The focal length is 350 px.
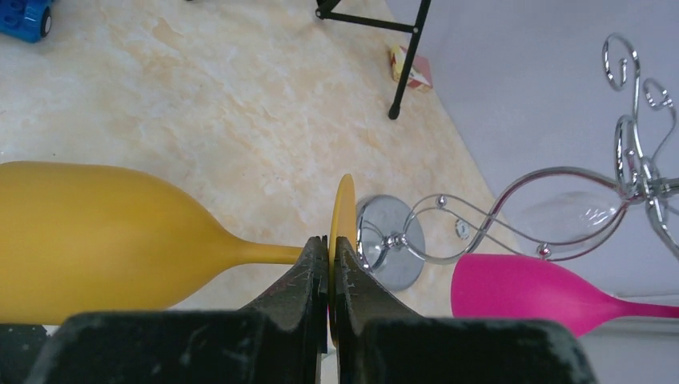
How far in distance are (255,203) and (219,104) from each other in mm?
129

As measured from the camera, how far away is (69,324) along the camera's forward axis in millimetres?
33

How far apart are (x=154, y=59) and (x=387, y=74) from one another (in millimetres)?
396

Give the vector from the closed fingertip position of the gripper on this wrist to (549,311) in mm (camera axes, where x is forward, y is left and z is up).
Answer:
(113, -165, -69)

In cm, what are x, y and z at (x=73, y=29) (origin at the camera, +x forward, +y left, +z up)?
(34.4, 26.8, 16.6)

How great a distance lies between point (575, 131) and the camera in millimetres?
604

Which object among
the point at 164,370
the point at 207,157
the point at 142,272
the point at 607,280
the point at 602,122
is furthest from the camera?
the point at 607,280

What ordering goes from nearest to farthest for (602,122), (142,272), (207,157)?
(142,272), (207,157), (602,122)

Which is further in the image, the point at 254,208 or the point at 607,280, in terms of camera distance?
the point at 607,280

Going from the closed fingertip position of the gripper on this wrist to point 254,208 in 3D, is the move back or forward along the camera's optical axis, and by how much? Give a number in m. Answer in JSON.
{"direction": "forward", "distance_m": 0.265}

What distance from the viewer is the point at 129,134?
35.1cm

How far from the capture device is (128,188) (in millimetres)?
152

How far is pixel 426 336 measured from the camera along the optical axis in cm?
3.2

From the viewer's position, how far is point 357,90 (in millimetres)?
577

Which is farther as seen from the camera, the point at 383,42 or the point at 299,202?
the point at 383,42

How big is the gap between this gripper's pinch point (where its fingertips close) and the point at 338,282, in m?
0.05

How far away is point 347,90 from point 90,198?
46.7 cm

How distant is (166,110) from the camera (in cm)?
38.0

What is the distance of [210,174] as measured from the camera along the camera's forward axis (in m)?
0.39

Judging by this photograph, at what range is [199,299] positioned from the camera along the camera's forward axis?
0.35 meters

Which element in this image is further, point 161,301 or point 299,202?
point 299,202

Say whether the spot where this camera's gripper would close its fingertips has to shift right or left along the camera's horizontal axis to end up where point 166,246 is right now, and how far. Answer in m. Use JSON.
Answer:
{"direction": "left", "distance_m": 0.069}

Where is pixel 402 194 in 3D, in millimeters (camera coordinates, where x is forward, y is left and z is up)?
(580, -104, 1)

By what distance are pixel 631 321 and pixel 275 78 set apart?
0.83m

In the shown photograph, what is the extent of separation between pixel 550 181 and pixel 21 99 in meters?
0.79

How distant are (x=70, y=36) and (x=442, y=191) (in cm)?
57.5

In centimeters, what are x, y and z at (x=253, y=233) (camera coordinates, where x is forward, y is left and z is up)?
(40.6, 10.1, -4.5)
